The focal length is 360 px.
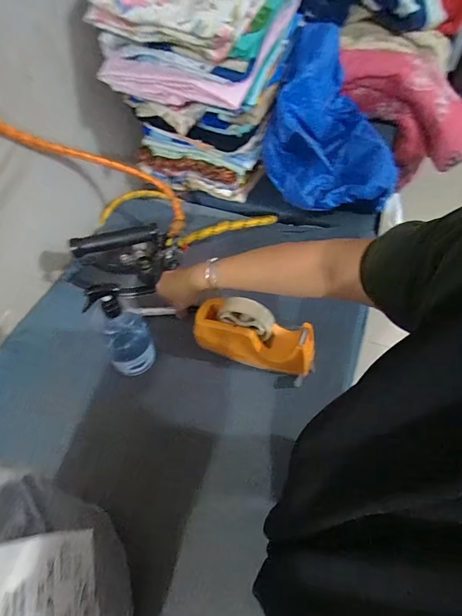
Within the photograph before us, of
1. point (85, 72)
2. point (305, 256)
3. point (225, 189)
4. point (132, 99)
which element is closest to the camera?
point (305, 256)

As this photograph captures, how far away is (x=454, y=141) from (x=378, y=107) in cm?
28.7

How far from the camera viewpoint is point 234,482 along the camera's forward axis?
1.684ft

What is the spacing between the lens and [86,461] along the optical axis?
20.50 inches

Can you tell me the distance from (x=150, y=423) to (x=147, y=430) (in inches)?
0.45

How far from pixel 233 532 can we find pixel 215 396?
18.7 centimetres

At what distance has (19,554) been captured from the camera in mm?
201

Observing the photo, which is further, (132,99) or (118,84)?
(132,99)

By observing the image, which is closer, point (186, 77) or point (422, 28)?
point (186, 77)

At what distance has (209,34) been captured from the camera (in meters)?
0.516

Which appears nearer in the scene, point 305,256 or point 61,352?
point 305,256

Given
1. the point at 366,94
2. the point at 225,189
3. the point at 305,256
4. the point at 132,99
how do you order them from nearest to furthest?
the point at 305,256 < the point at 132,99 < the point at 225,189 < the point at 366,94

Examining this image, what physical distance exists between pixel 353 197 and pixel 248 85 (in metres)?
0.314

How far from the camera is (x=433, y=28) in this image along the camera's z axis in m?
1.027

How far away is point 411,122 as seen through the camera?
3.349 ft

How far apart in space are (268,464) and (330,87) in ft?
2.885

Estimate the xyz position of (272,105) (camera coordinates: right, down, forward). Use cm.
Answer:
(8.7, -42.9, 75.6)

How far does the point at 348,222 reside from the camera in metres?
0.831

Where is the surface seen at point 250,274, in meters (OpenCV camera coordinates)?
(0.028, -0.047, 0.506)

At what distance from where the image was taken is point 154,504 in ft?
1.635

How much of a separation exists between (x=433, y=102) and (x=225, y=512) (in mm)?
1149

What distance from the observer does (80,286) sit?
700 mm

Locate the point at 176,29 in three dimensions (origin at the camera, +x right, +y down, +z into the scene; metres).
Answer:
(-0.081, -0.411, 0.527)
